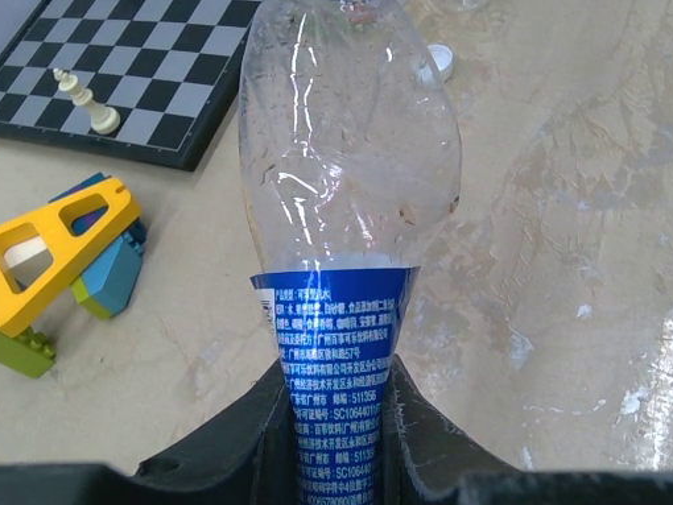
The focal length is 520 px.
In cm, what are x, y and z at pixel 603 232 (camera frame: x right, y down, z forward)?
(17.5, -1.3, 32.6)

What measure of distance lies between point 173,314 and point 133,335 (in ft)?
0.113

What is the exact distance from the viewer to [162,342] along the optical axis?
1.262 ft

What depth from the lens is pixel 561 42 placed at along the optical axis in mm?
408

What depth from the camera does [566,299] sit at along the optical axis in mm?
313

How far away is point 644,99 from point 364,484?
1.241ft

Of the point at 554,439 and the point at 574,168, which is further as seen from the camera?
the point at 574,168

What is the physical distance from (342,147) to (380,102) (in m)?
0.015

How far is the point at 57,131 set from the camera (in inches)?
19.76

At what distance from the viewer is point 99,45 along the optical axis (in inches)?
21.52

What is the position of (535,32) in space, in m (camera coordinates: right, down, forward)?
(0.164, -0.182, 0.421)

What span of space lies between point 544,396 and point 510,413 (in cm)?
2.3

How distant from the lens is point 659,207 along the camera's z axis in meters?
0.323

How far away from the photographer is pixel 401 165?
11.0 centimetres

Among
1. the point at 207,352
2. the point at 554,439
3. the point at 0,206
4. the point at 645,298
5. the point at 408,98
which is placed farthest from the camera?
the point at 0,206

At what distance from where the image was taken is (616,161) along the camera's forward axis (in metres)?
0.347

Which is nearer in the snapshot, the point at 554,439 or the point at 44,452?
the point at 554,439

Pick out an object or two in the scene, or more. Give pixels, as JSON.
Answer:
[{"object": "clear bottle", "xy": [351, 156]}]
